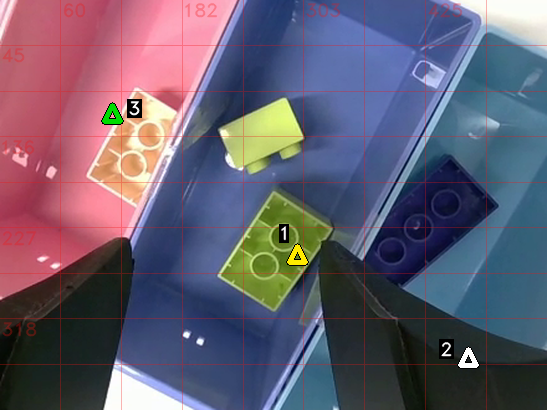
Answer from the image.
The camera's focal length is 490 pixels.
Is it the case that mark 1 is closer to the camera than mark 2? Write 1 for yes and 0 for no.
0

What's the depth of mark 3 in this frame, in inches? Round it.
9 in

